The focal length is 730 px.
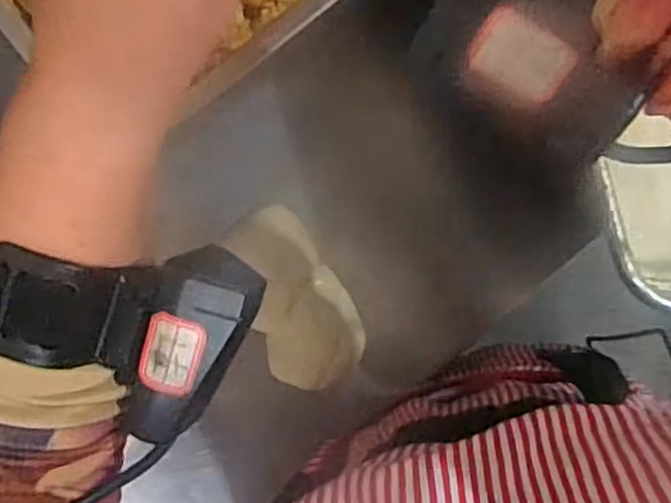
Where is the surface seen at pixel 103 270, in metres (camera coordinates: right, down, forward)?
(-0.078, 0.007, 0.238)

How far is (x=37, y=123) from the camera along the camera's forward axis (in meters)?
0.214

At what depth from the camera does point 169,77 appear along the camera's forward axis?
22.1 centimetres

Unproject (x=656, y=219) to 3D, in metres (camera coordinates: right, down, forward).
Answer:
(0.168, -0.016, 0.400)

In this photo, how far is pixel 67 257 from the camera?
0.750 feet

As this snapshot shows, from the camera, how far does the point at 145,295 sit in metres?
0.249

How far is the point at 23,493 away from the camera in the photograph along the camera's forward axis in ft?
0.793

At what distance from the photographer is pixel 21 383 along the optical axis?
0.764 ft

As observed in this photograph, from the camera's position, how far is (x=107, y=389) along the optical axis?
0.827 feet

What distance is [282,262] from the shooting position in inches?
19.28

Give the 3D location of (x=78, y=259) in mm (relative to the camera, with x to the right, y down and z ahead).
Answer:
(-83, 3, 231)

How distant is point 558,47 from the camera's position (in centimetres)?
22.1
